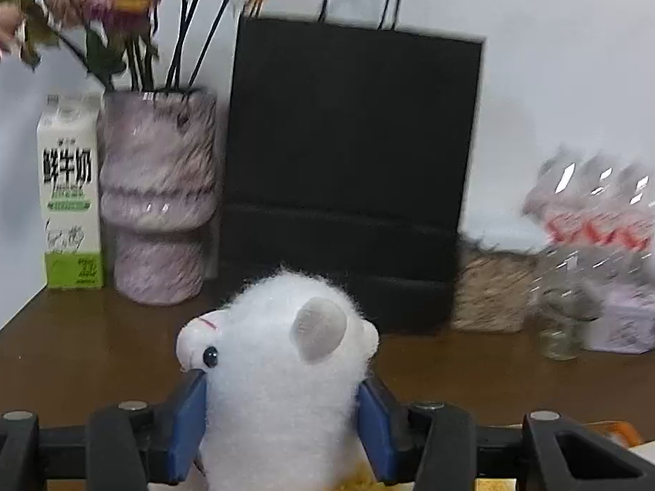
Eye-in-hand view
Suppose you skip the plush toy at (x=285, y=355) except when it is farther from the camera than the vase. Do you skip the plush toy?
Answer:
yes
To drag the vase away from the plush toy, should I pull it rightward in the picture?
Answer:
no
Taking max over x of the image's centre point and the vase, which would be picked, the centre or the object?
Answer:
the centre
